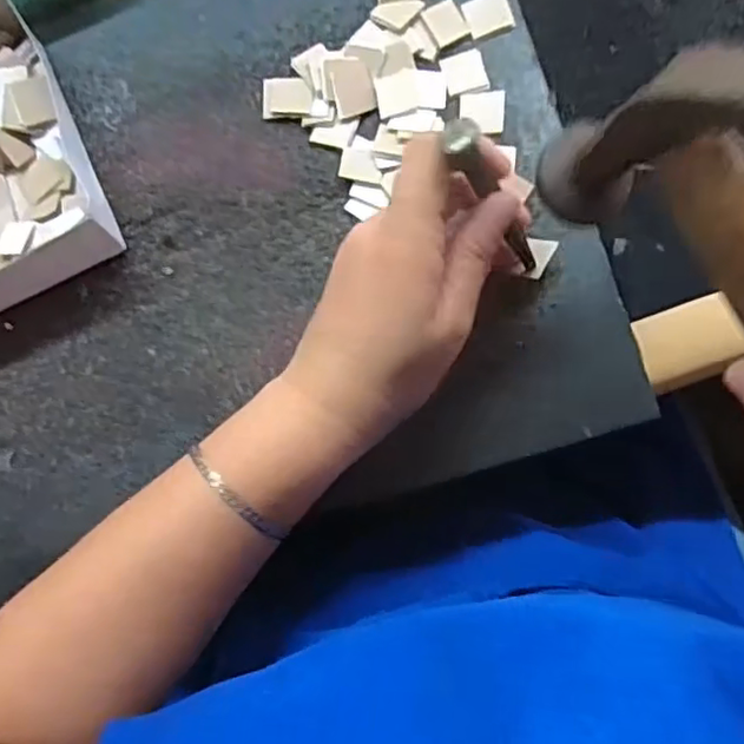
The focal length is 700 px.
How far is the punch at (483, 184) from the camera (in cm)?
29.3
